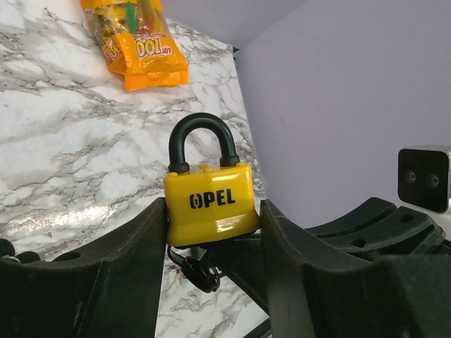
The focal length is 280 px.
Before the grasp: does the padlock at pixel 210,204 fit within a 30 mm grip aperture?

No.

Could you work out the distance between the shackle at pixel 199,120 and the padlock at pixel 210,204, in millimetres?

43 mm.

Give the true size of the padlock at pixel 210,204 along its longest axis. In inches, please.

2.5 in.

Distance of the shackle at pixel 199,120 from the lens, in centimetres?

14.0 cm.

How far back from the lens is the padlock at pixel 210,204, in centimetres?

13.4 cm.

